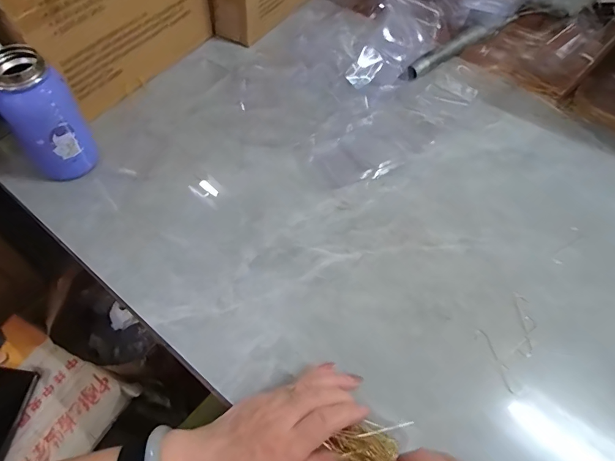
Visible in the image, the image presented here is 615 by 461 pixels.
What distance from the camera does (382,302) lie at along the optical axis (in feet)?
1.374

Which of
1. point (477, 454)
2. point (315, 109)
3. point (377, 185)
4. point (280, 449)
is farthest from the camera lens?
point (315, 109)

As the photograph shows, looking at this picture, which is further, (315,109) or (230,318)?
(315,109)

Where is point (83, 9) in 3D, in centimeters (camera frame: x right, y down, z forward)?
(-26.5, -26.2, 45.7)

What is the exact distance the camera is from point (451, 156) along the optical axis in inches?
21.16

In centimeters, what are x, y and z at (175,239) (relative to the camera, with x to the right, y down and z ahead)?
(-15.1, 1.1, 44.8)

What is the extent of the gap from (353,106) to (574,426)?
0.430 metres

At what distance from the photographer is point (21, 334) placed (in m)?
0.644

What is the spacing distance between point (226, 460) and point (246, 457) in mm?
16

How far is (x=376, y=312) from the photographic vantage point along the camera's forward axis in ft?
1.352

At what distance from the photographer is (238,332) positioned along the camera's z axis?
39.6 cm

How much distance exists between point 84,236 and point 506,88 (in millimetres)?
610

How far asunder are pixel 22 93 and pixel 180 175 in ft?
0.596

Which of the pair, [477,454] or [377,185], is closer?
[477,454]

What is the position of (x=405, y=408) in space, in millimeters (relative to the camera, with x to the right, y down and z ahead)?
(87, 161, 372)

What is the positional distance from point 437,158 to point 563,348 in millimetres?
255

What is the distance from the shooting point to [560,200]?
0.509 meters

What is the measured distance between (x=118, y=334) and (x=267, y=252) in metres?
0.429

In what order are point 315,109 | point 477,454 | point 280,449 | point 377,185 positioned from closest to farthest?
point 280,449 → point 477,454 → point 377,185 → point 315,109

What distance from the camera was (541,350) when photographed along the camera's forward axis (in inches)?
16.11

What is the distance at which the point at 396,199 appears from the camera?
0.498m

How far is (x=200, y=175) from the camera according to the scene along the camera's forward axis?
1.629 ft

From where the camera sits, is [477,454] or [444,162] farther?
[444,162]
